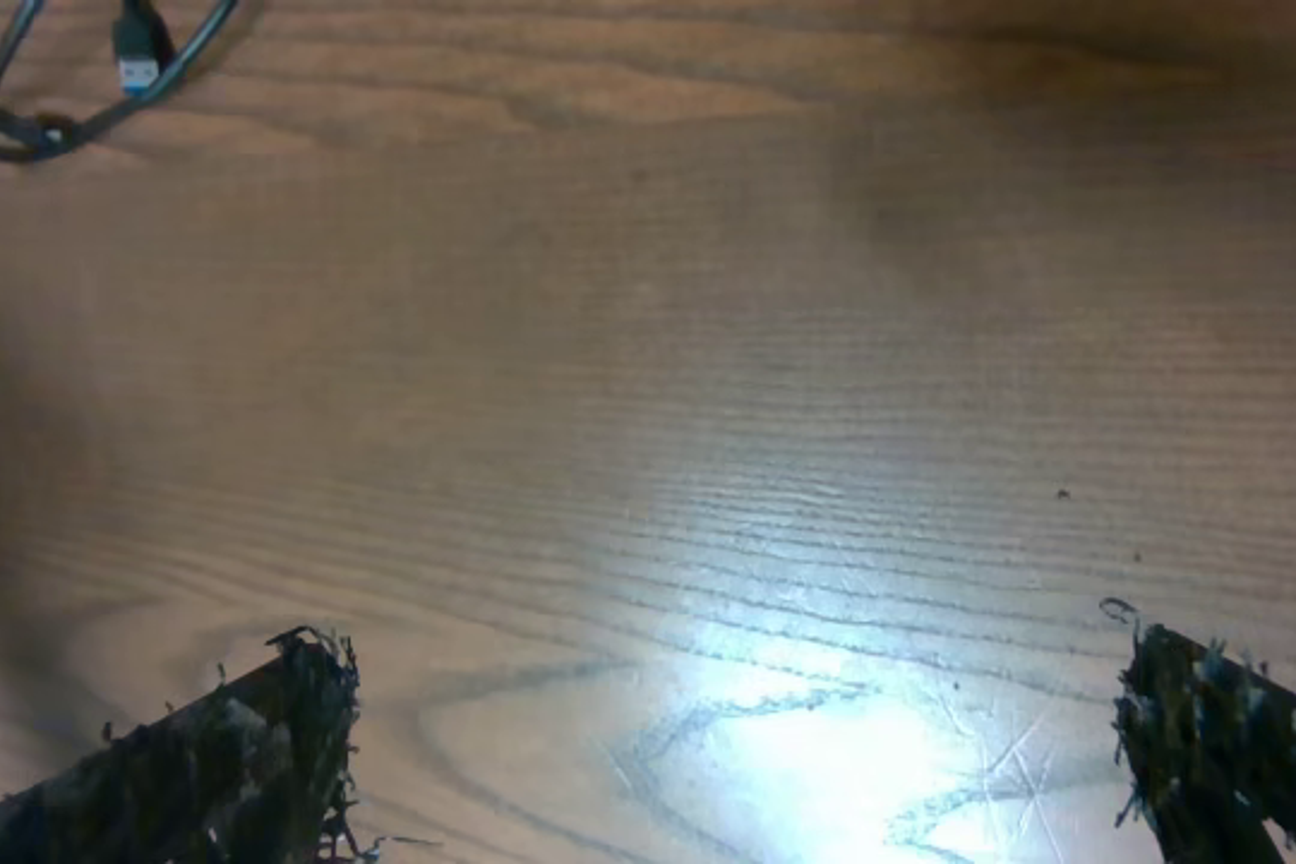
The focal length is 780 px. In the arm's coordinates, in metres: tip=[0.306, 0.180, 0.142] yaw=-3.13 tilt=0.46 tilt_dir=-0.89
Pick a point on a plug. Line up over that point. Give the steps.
Plug: pixel (140, 34)
Going straight down, the gripper lands at: (865, 506)
Gap right in the picture: about -0.275 m
Gap up in the picture: about 0.168 m
Picture right, in the arm's axes = (cos(yaw), sin(yaw)) = (cos(-3.13), sin(-3.13)) = (-1.000, -0.012)
Picture up, in the arm's axes = (-sin(yaw), cos(yaw)) = (0.012, -1.000)
Move = gap right * picture right + gap up * picture up = -0.275 * (-1.000, -0.012) + 0.168 * (0.012, -1.000) = (0.277, -0.165) m
New position = tip + move = (0.306, 0.180) + (0.277, -0.165) = (0.583, 0.015) m
Length of the move = sqrt(0.277^2 + (-0.165)^2) = 0.322 m
Already lined up (within 0.02 m)? 0.322 >= 0.02, so no
